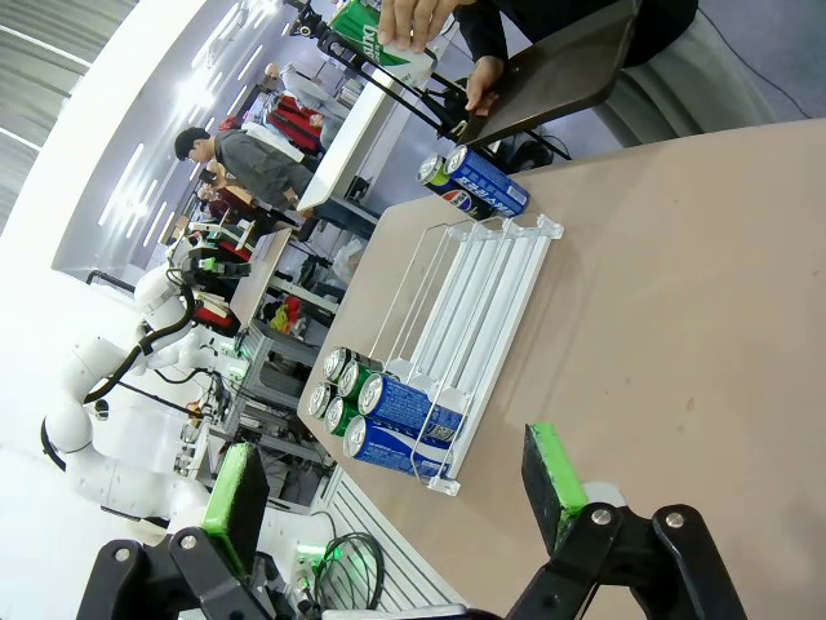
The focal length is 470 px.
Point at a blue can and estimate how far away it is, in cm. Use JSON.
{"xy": [469, 168], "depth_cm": 64.0}
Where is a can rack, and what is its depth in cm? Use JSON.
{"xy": [454, 335], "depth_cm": 69.9}
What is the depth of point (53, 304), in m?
2.907
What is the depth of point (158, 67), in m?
3.485
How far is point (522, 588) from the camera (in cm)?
41.8
